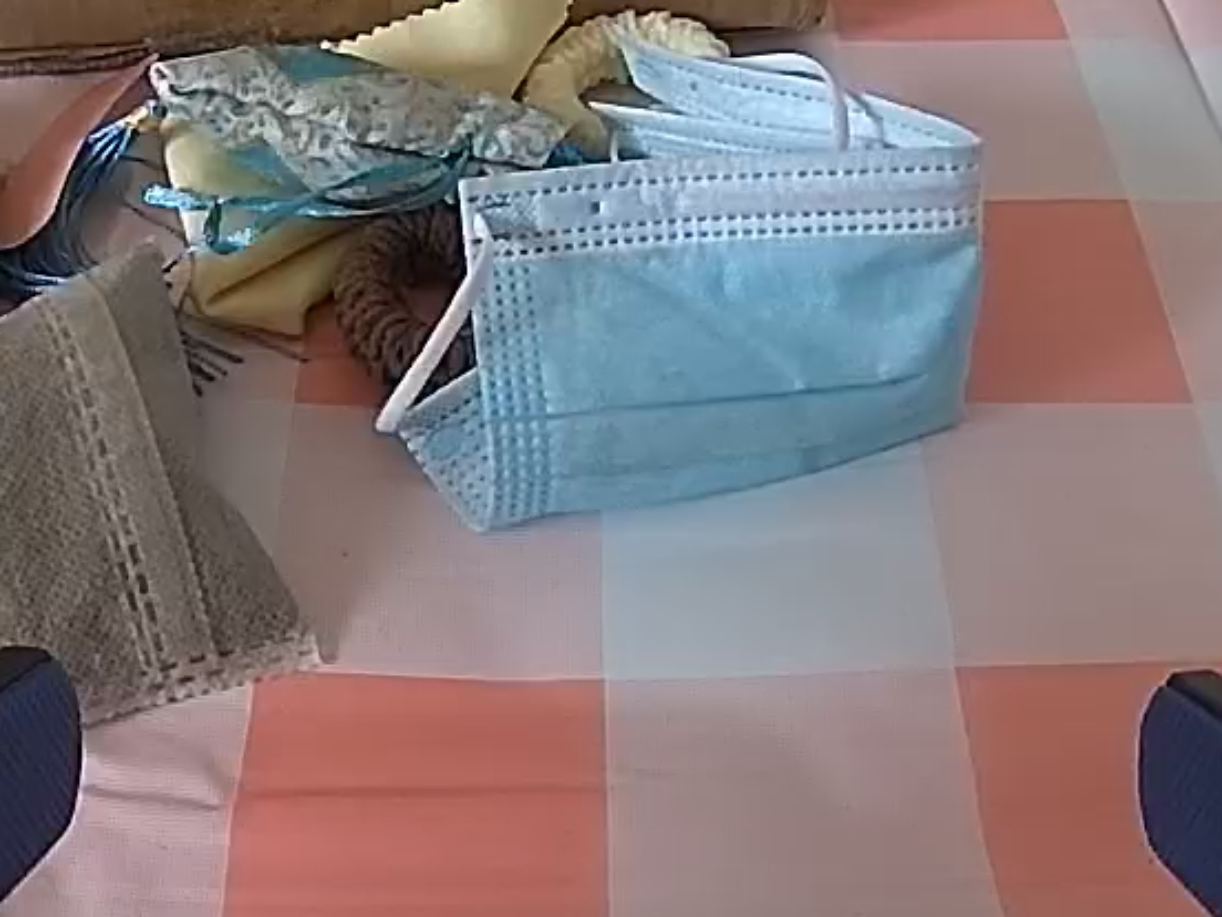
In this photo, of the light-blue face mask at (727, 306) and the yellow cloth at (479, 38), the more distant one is the yellow cloth.
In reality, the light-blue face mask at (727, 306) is 87 mm wide.
